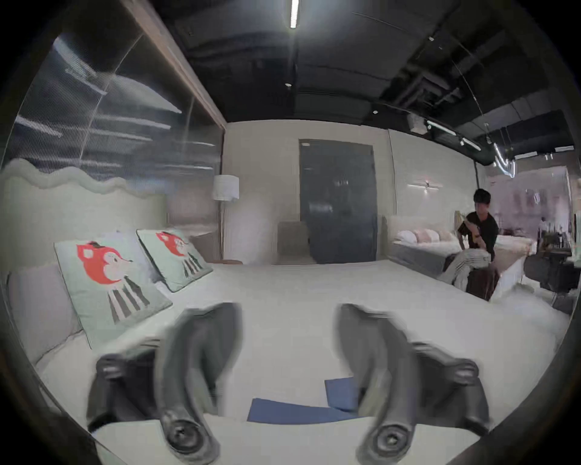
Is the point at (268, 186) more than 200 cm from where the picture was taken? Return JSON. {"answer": true}
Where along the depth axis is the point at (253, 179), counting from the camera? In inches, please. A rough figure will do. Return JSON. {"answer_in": 110}
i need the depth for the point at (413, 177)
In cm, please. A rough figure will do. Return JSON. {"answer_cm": 289}
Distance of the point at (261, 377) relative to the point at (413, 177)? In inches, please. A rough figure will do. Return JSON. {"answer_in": 157}
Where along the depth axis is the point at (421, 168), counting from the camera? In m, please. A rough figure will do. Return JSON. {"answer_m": 2.89}
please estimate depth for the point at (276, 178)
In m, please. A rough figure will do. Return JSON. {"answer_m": 2.82}
